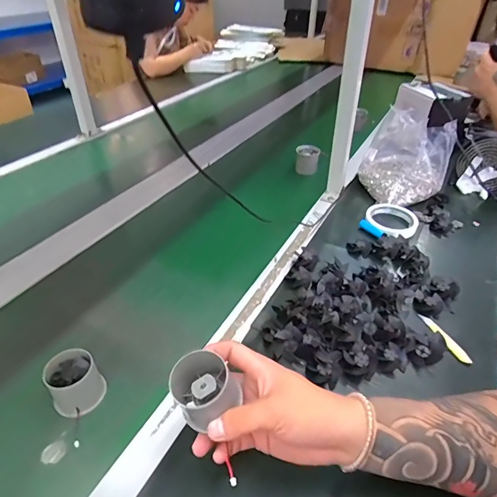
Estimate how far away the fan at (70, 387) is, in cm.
42.3
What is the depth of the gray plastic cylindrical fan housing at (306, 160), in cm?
89.9
